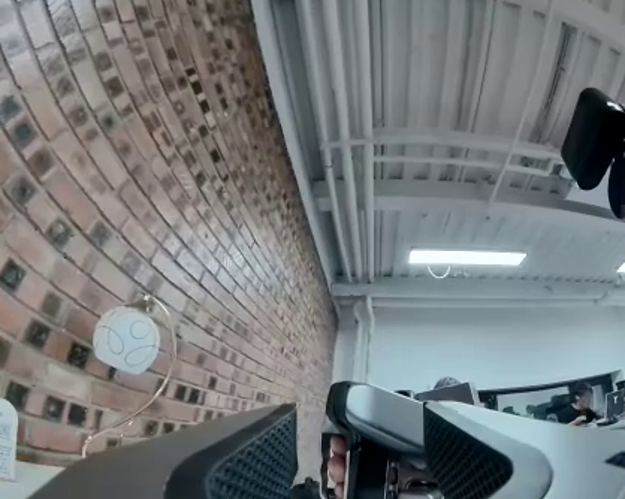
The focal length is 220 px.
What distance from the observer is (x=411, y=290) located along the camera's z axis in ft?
8.993

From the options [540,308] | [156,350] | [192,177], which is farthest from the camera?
[540,308]

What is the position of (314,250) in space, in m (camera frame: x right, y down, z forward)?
(0.018, 0.005, 2.129)

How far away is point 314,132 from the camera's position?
76.79 inches

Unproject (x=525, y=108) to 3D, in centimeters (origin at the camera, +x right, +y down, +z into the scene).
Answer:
(132.1, -102.8, 99.8)

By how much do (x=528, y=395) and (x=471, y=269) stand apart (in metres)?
2.221

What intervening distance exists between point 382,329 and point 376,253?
3.618 feet

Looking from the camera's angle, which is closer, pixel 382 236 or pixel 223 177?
pixel 223 177

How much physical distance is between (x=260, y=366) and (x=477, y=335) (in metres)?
3.086

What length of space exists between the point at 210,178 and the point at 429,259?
1916 millimetres

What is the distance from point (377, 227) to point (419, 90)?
1.521 m

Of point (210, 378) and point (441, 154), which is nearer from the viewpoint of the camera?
point (210, 378)

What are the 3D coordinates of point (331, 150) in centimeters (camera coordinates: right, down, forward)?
(11.3, -70.2, 156.6)

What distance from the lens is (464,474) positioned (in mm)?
48

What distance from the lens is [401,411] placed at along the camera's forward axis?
108 millimetres

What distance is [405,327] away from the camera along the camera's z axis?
9.455 feet

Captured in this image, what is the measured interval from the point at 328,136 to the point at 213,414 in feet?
5.412

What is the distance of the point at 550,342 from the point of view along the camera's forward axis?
6.882ft

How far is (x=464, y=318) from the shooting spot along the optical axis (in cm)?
273.7

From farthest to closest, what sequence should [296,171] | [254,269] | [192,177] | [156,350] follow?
[296,171] → [254,269] → [192,177] → [156,350]

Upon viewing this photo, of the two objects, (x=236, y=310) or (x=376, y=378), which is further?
(x=376, y=378)

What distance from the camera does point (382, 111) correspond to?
168.5 cm

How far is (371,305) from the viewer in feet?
8.741
